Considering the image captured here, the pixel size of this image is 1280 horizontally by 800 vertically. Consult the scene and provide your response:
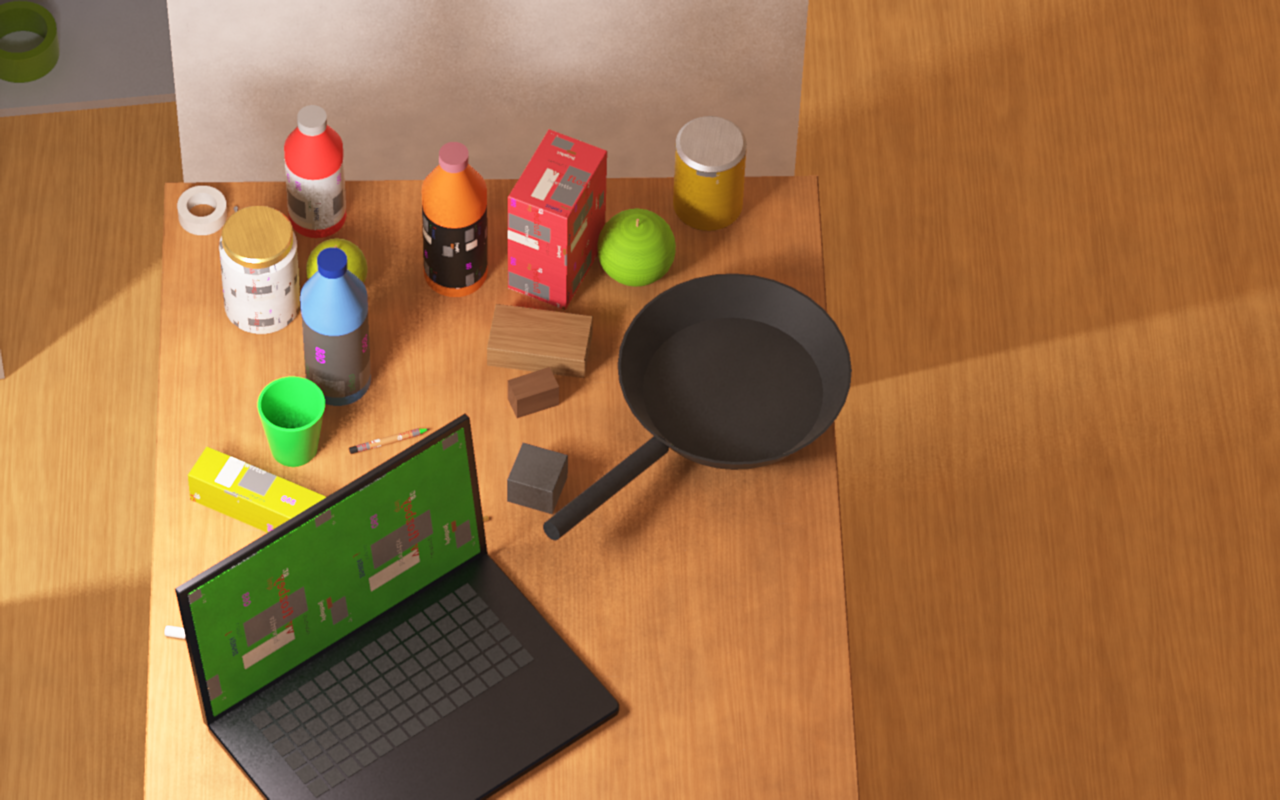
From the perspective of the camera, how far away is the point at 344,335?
469.4 centimetres

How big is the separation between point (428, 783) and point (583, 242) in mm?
635

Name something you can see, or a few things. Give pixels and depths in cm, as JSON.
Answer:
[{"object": "cup", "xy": [292, 419], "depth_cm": 475.9}]

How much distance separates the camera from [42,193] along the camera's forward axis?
6.03m

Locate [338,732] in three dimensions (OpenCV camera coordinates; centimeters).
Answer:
(-29.4, 32.4, 455.5)

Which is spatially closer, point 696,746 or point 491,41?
point 696,746

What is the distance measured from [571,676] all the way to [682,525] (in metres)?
0.22

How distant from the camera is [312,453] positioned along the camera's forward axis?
4.74 meters

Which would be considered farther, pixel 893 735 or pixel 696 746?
pixel 893 735

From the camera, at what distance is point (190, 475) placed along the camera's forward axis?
468.3 cm

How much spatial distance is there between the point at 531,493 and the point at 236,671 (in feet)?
1.22

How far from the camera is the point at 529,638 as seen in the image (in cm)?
462.3

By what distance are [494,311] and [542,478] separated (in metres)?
0.22

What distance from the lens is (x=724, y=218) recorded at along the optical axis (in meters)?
4.92

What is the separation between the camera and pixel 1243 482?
5.82m

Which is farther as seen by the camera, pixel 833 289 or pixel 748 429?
pixel 833 289

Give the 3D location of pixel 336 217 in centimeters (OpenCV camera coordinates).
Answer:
(-31.8, -19.1, 490.0)

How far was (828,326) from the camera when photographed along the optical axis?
4816 millimetres
